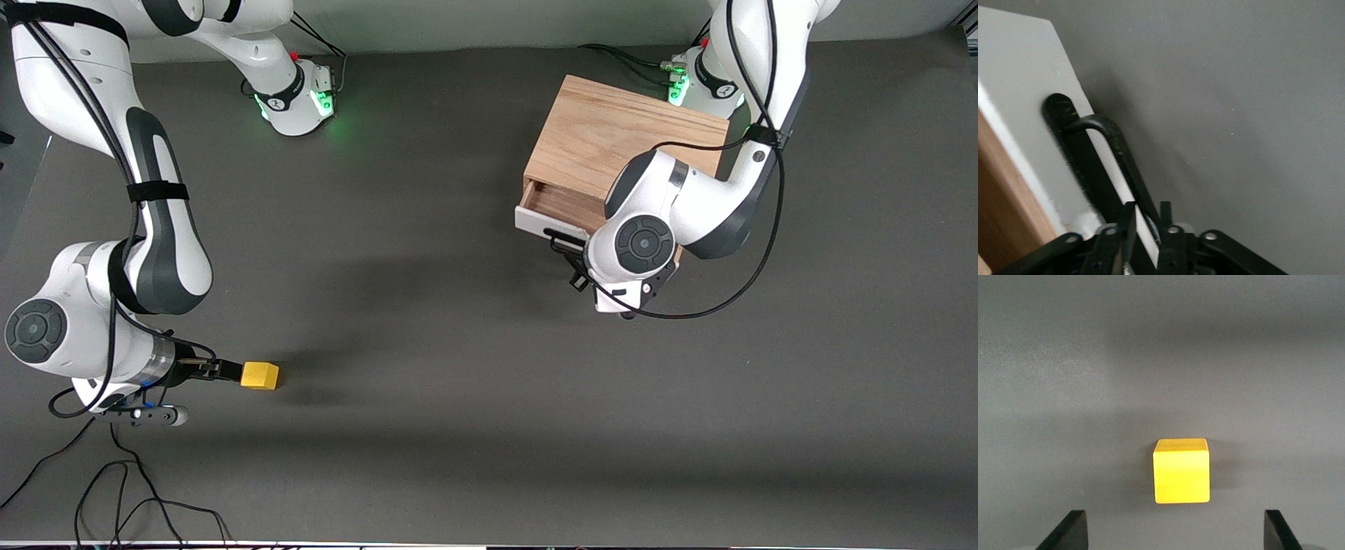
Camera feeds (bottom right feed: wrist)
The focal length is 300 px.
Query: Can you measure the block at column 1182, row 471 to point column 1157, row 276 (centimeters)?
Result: Roughly 18.8 cm in a straight line.
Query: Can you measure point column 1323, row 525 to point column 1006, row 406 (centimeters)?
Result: Roughly 36.5 cm in a straight line.
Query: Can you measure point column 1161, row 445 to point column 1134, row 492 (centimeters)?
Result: Roughly 7.2 cm in a straight line.
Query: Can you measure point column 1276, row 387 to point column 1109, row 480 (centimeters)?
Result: Roughly 20.2 cm in a straight line.
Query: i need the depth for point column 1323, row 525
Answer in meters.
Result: Roughly 0.318 m from the viewpoint.
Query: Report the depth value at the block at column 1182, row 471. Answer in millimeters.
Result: The block at column 1182, row 471 sits about 269 mm away.
